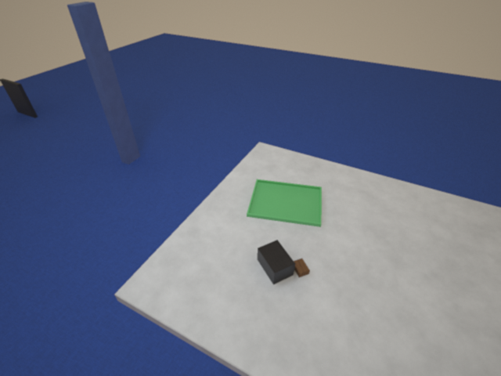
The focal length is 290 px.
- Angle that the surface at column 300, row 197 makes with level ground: 0°
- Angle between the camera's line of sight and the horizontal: 40°
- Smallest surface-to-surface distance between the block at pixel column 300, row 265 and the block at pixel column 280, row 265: 0.8 cm
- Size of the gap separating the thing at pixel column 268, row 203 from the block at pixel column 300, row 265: 11.9 cm
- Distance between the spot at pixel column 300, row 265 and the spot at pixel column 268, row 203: 22.8 cm
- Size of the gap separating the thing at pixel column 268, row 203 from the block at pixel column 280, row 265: 10.0 cm
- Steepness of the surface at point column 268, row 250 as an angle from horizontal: 0°
